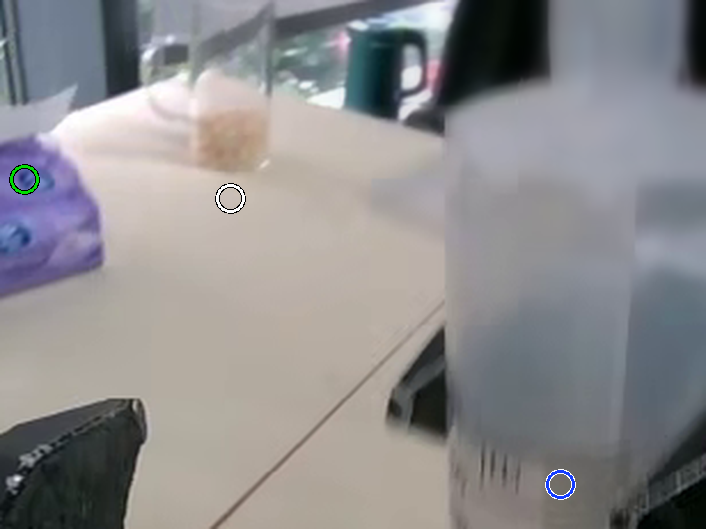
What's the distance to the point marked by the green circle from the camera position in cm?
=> Roughly 47.4cm from the viewpoint.
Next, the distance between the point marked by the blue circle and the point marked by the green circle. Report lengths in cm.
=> Roughly 40.8cm in a straight line.
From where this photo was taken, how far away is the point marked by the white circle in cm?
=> It's roughly 63.3cm from the lens.
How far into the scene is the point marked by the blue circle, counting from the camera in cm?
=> Its depth is about 12.5cm.
